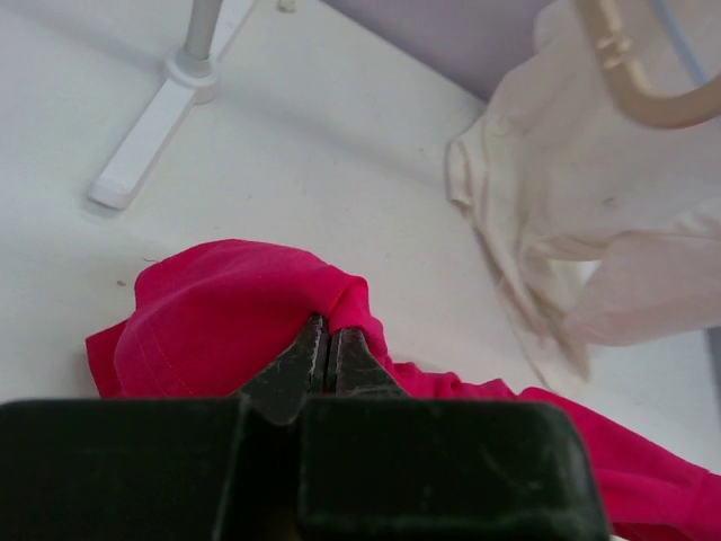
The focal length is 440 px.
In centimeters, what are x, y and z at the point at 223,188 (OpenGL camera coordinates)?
(-13.2, 8.8, -45.4)

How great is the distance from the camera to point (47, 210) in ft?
1.229

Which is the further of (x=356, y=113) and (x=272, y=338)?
(x=356, y=113)

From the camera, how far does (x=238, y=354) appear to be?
16.2cm

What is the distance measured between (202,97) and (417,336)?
0.348 m

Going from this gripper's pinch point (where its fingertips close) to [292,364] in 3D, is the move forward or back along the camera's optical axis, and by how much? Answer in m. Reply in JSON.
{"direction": "back", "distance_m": 0.051}

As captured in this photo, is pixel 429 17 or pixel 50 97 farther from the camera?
pixel 429 17

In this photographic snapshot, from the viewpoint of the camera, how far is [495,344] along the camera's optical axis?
0.537 m

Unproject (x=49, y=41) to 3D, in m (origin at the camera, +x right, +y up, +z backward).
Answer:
(-0.297, 0.229, -0.429)

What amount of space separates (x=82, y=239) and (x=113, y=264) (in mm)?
33

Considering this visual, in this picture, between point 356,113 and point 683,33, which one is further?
point 356,113

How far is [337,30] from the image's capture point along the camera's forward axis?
61.8 centimetres

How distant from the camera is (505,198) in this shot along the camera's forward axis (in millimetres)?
606

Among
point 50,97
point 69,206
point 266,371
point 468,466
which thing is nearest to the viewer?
point 468,466

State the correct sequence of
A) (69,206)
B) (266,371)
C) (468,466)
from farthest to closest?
1. (69,206)
2. (266,371)
3. (468,466)

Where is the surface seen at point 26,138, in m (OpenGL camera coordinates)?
(-0.289, 0.121, -0.387)

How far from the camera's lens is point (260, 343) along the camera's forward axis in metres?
0.157

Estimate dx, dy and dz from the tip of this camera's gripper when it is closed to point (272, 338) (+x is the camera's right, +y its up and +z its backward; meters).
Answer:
(-0.022, -0.005, -0.004)

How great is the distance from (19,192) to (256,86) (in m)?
0.273

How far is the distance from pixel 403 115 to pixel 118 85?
0.354 meters

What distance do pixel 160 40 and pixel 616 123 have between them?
0.522m

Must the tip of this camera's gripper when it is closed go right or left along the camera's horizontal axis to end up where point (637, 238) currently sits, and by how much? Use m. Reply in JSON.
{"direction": "right", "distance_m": 0.290}

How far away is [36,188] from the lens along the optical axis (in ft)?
1.236

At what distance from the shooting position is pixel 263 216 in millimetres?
463

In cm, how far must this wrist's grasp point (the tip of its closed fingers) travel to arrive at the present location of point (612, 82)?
20.9

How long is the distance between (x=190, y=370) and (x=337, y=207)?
0.358m

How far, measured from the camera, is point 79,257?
1.222ft
